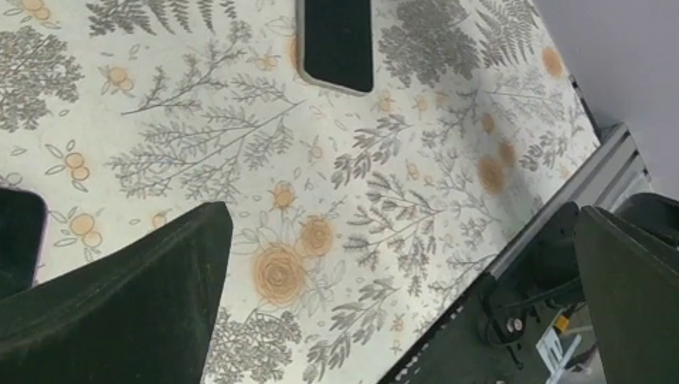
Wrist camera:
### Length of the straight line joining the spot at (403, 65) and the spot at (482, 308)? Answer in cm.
22.9 centimetres

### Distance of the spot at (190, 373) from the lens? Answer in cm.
13.1 centimetres

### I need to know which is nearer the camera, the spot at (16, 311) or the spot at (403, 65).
the spot at (16, 311)

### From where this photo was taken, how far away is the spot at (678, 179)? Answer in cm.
78.5 centimetres

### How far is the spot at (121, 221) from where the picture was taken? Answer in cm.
37.3 centimetres

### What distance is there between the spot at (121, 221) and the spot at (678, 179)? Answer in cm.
72.0 centimetres

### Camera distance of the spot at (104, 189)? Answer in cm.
37.1 centimetres

